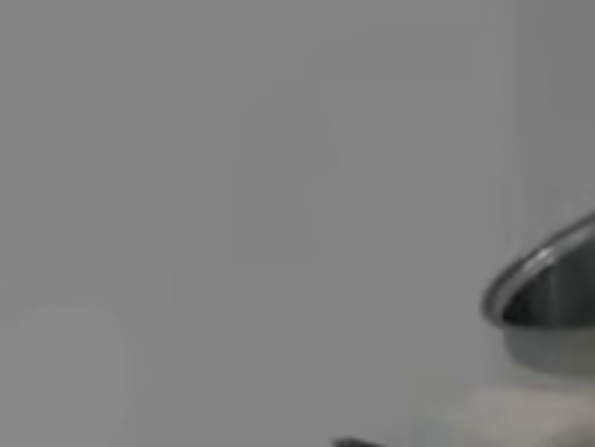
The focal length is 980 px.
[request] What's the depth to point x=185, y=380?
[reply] 25.7 in
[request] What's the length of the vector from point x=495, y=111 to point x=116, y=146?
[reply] 9.8 in
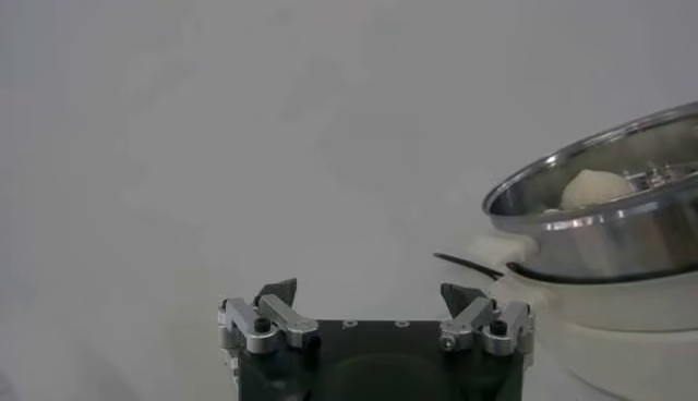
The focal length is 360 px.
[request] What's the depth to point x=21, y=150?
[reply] 24.2 in
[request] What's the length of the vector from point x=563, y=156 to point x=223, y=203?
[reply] 21.6 in
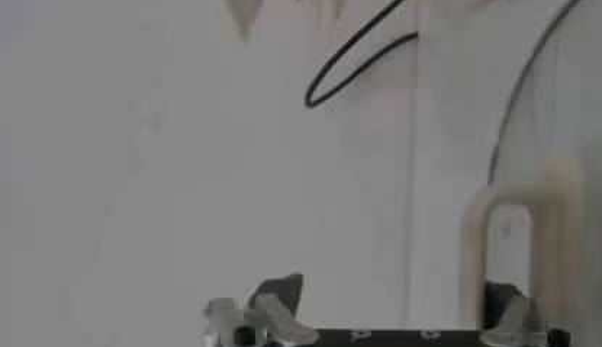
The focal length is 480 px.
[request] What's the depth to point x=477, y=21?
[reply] 15.2 in
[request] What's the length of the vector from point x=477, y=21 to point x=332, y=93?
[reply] 8.6 in
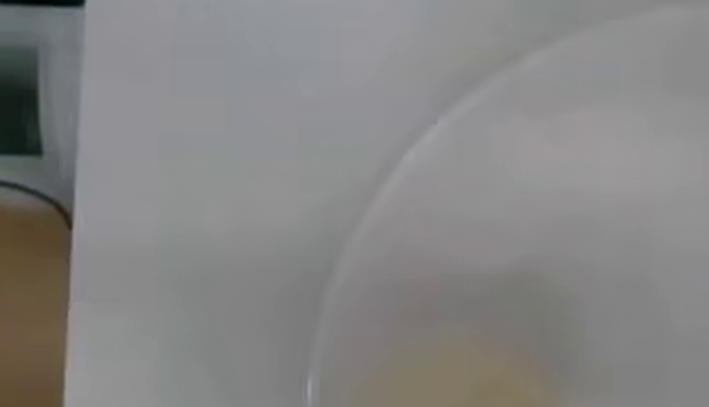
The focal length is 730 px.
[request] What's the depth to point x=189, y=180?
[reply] 11.9 in
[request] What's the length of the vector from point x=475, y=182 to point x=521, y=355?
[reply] 2.7 in
